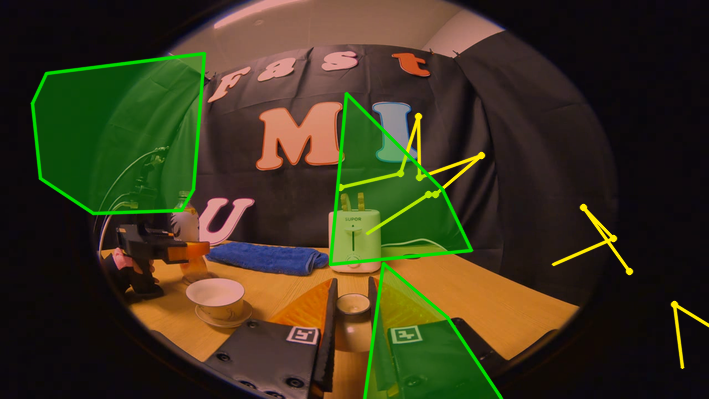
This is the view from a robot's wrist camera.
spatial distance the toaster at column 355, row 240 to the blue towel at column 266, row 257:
26.7 cm
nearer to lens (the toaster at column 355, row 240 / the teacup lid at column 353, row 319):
the teacup lid
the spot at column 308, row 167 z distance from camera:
68.9 cm
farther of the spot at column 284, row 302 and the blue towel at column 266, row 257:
the blue towel at column 266, row 257
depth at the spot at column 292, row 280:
36.2 cm
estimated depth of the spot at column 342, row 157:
67.7 cm
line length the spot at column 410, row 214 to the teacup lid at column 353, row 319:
58.2 cm
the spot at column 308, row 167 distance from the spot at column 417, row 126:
49.2 cm
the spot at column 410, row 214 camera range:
64.1 cm
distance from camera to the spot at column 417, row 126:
63.9 cm
